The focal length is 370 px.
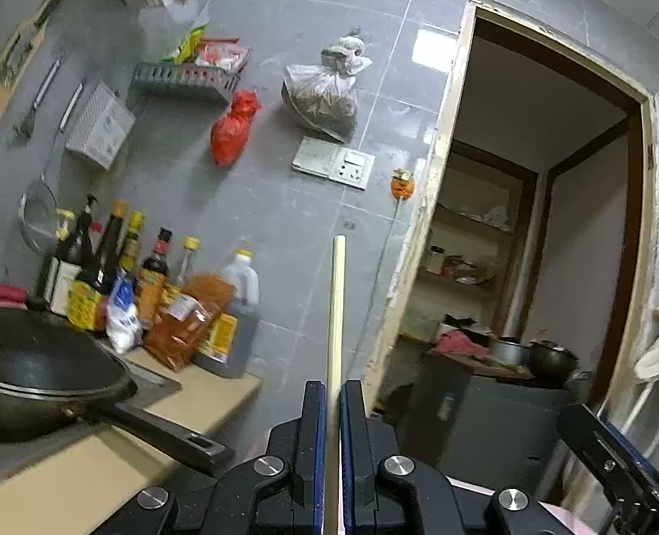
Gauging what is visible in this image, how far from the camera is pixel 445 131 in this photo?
0.83 meters

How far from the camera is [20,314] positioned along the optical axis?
0.37 m

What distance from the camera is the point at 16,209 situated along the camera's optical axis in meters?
0.52

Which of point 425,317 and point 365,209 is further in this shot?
point 425,317

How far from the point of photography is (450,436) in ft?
3.54

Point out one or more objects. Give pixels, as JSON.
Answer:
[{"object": "long pale wooden chopstick", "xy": [335, 349]}]

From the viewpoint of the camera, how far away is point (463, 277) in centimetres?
206.6

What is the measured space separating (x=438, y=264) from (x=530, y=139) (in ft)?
3.12

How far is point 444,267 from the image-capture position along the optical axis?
2.08 m

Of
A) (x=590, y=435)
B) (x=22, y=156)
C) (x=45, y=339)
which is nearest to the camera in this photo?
(x=590, y=435)

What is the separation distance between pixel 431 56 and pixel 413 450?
1.36 metres

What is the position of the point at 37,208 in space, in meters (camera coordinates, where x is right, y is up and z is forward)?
(-0.586, 0.134, 0.575)

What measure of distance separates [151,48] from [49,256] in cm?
57.2

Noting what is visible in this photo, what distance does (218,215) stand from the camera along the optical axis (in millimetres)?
808

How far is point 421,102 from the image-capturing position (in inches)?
32.64

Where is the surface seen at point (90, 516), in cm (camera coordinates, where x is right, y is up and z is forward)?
(-17.8, -17.9, 18.6)

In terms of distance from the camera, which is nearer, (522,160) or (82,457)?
(82,457)

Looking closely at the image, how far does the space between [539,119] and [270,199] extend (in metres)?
1.62
